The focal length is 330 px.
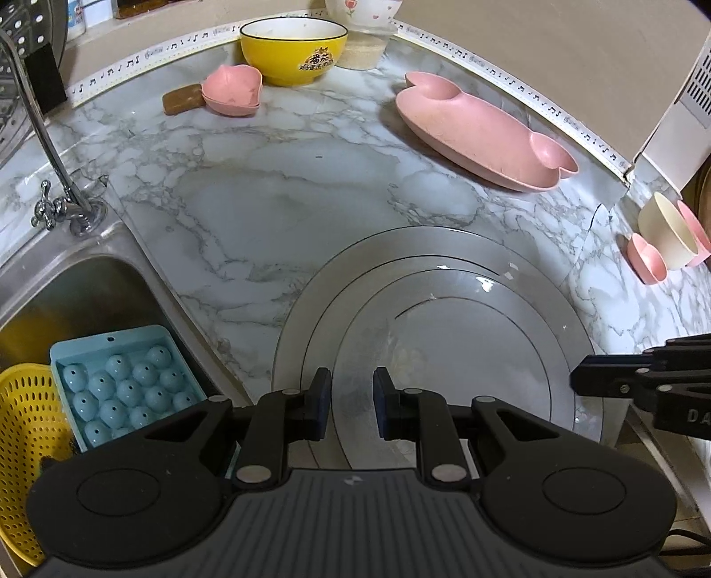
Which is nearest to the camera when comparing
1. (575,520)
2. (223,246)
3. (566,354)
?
(575,520)

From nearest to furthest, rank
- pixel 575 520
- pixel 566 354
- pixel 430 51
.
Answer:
pixel 575 520
pixel 566 354
pixel 430 51

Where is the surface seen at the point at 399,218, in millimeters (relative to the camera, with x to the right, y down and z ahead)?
(38, -63, 261)

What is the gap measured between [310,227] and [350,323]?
98 mm

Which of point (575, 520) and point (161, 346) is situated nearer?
point (575, 520)

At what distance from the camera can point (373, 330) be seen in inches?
7.06

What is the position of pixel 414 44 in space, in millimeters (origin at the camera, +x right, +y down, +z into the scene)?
(93, -373, 384)

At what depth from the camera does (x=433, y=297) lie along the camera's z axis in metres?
0.19

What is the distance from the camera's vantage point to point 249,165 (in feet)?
0.89

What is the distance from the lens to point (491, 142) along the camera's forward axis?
346 mm

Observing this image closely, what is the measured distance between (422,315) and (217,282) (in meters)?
0.13

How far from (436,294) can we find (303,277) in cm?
8.7

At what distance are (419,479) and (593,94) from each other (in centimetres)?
45.5

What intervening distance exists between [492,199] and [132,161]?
35.8 cm

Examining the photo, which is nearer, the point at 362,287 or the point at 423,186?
the point at 362,287

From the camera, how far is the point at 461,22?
32.7 centimetres

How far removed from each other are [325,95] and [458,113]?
16.6cm

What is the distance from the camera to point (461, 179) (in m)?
0.30

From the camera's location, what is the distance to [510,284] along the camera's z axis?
20.1 centimetres

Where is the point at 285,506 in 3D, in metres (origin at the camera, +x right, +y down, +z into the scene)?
(-0.012, 0.038, 0.051)

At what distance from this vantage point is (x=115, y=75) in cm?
24.4

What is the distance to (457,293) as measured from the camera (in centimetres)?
19.7

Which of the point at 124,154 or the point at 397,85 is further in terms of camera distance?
the point at 397,85
